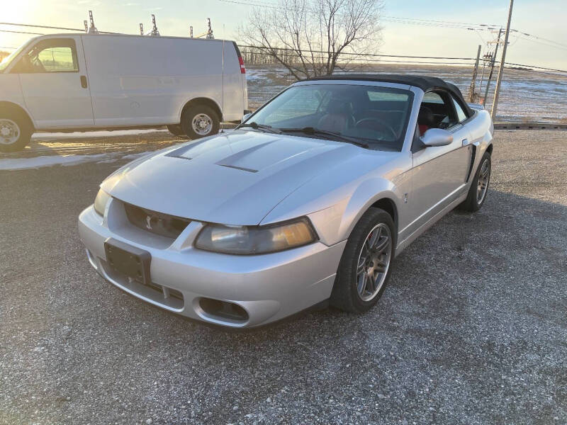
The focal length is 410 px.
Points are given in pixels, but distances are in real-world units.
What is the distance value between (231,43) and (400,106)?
264 inches

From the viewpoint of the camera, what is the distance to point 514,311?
2.78 meters

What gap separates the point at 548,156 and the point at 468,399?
27.1 ft

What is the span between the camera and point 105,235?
2326 millimetres

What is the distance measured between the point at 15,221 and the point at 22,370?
2697 mm

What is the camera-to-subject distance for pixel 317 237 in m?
2.14

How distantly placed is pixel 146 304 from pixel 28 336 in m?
0.78

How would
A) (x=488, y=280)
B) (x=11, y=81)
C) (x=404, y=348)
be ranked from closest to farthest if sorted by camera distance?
1. (x=404, y=348)
2. (x=488, y=280)
3. (x=11, y=81)

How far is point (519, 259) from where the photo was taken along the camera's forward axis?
358 cm

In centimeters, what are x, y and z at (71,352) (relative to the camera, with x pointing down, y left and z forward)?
(78, 118, 226)

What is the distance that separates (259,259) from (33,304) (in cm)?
177

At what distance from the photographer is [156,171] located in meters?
2.55

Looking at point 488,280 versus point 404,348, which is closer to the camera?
point 404,348

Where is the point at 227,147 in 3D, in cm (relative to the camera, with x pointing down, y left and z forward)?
(-46, 40, 289)

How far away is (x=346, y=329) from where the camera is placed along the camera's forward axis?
2527 mm

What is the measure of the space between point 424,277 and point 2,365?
2.84m

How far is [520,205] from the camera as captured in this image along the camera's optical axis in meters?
5.06

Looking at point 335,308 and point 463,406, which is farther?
point 335,308

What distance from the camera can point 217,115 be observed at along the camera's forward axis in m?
9.03

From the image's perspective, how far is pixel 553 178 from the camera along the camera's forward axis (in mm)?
6453

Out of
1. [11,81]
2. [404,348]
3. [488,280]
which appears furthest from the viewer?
[11,81]

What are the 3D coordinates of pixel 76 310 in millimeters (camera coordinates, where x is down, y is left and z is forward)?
(643, 1357, 2656)

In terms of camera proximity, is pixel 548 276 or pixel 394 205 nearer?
pixel 394 205
